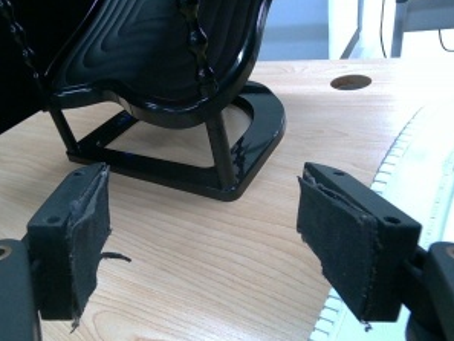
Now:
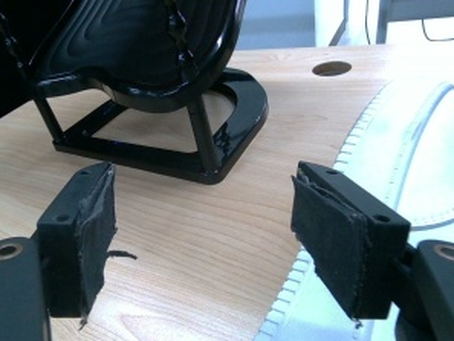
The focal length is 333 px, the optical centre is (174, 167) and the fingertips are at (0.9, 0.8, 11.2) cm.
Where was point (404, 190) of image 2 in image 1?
[451, 210]
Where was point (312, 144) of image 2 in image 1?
[332, 161]
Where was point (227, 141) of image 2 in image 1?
[243, 156]
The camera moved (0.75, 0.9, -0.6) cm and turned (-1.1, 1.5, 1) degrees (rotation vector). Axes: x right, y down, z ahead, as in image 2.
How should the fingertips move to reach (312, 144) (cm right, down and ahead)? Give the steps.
Match in image 1: (332, 161)
Lens distortion: small
Corrected for the turn = (332, 161) rotated by (1.1, -1.5, -1) degrees = (321, 152)
Shift in x = 321 - 312 = 9 px, too small to triangulate
Estimated depth: about 33.4 cm
Right of the camera: about 14.0 cm
Down from the camera: about -2.3 cm
Offset = (right, down, depth) - fingertips = (14.0, -2.3, 33.4) - (0.9, 0.8, 11.2) = (13.1, -3.1, 22.2) cm
Would closing now pinch that exact spot? no
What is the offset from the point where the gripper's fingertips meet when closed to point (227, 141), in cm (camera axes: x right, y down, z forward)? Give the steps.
Match in image 1: (243, 156)
Lens distortion: small
Corrected for the turn = (243, 156) rotated by (1.1, -1.5, -1) degrees = (234, 149)
Shift in y = 149 - 141 = 8 px, too small to triangulate
Estimated depth: about 35.6 cm
Right of the camera = (x - centre x) * depth / focal length = (227 - 174) * 35.6 / 333 = 5.7 cm
Down from the camera = (y - centre y) * depth / focal length = (141 - 167) * 35.6 / 333 = -2.8 cm
Offset = (right, down, depth) - fingertips = (5.7, -2.8, 35.6) - (0.9, 0.8, 11.2) = (4.8, -3.6, 24.4) cm
Would closing now pinch that exact spot? no
